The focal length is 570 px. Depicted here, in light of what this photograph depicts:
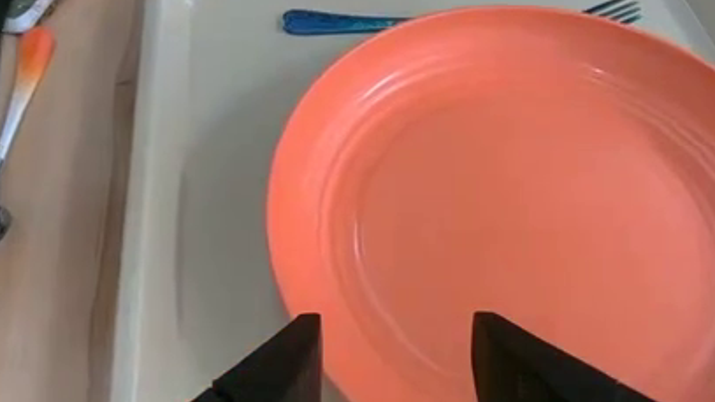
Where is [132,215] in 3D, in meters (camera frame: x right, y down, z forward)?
(-0.102, 0.007, 0.257)

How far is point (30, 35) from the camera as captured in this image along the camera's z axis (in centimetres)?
32.3

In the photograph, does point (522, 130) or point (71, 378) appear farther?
point (522, 130)

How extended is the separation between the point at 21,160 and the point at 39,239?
0.160ft

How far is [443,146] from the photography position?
0.282m

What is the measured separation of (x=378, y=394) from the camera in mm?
200

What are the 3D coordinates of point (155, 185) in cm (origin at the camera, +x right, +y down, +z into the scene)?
(-9.7, -0.7, 27.3)

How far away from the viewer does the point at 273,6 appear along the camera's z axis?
0.350 m

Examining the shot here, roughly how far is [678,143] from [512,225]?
102 mm

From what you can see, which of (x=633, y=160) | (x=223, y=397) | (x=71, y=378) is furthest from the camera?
(x=633, y=160)

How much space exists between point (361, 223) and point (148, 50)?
158mm

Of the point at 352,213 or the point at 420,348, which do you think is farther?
the point at 352,213

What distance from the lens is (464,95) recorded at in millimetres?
299

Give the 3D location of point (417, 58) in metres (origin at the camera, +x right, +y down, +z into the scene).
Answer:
(0.030, -0.072, 0.297)

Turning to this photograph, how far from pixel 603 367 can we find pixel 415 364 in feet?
0.251

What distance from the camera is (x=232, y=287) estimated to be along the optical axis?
246 mm

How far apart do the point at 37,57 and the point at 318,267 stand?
0.210 m

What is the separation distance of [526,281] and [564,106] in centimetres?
10.6

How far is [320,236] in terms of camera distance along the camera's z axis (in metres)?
0.243

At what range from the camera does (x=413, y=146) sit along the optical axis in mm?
280

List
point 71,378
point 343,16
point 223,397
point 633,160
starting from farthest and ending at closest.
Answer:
point 343,16 > point 633,160 > point 71,378 > point 223,397

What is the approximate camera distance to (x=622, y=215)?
26.7 centimetres
